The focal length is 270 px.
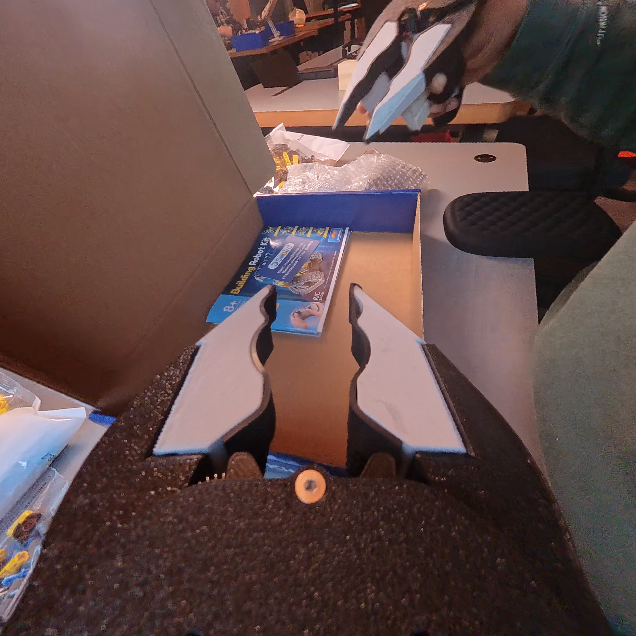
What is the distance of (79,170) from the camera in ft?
0.63

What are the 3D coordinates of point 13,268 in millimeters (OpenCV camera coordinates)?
(-182, -29, 159)

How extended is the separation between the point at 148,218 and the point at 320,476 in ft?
0.86

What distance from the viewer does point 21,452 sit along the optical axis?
0.21 m

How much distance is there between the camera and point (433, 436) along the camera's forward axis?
6.6cm

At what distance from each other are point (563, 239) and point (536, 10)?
0.21m

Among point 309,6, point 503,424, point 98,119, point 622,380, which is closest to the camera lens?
point 503,424

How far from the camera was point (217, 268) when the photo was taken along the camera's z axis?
312 mm

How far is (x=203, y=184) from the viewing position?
0.29 metres

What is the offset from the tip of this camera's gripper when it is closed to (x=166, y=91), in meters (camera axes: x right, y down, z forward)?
(-0.143, -0.199, 0.098)

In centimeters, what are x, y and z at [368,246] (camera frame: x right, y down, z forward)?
(6.7, -9.5, 35.7)

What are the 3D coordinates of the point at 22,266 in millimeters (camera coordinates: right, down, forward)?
(-180, -31, 163)

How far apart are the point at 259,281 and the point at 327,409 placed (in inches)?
7.03

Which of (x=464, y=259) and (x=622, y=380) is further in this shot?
(x=464, y=259)

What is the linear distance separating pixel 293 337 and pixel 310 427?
3.67 inches

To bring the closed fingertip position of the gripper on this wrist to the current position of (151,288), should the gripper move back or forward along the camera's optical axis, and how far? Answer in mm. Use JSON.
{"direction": "forward", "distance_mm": 84}

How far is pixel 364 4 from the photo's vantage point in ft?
7.51

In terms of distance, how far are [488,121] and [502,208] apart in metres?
0.30

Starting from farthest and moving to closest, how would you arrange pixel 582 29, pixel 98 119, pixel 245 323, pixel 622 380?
pixel 582 29 → pixel 98 119 → pixel 622 380 → pixel 245 323

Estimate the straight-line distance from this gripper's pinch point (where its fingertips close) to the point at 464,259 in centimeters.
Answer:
25.1

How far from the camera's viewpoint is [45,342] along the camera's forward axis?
16.9 cm

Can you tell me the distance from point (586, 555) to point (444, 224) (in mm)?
335

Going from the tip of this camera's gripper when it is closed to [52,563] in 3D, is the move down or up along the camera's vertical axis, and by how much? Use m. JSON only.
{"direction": "down", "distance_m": 0.056}

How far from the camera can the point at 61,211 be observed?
0.18 m

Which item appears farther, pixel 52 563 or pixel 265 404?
pixel 265 404

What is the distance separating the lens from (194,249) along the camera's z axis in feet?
0.92

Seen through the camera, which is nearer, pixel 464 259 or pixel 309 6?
pixel 464 259
